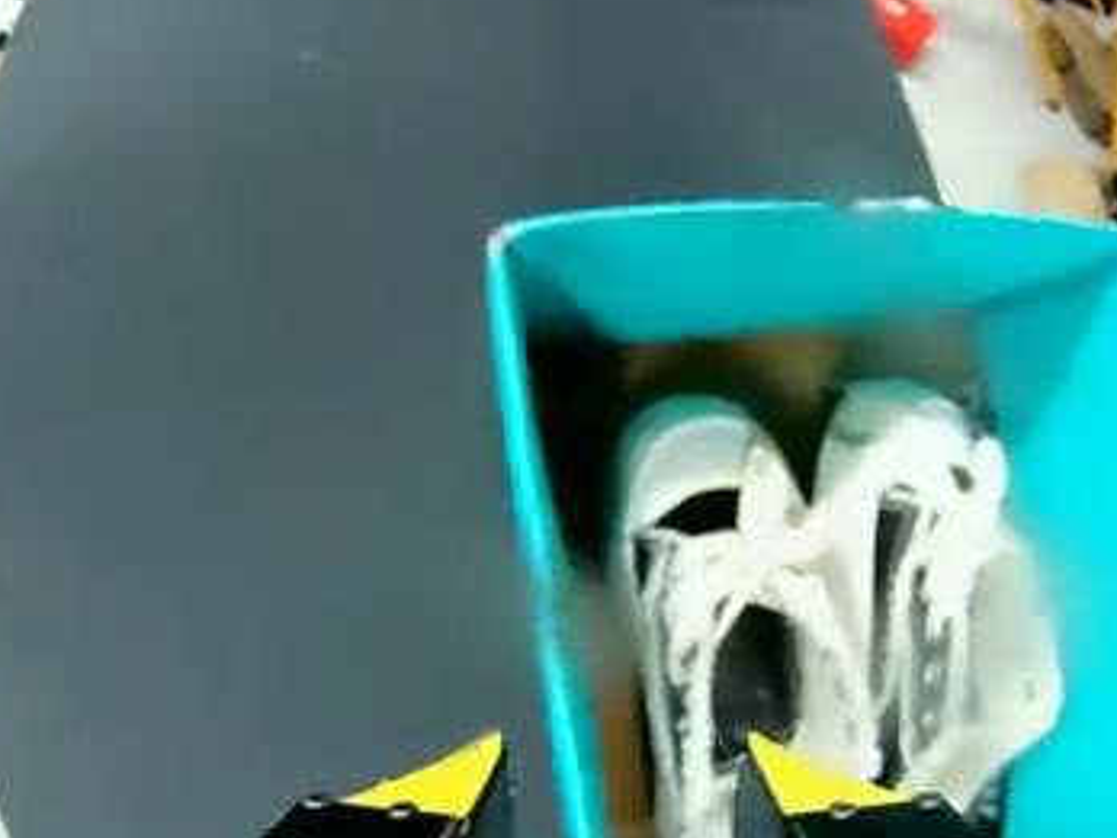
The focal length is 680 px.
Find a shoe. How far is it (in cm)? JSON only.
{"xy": [746, 656], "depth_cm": 29.2}
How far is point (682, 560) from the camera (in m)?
0.271
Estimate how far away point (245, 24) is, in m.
0.309
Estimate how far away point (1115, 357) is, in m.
0.261
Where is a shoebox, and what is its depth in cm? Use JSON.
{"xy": [1067, 788], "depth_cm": 30.1}
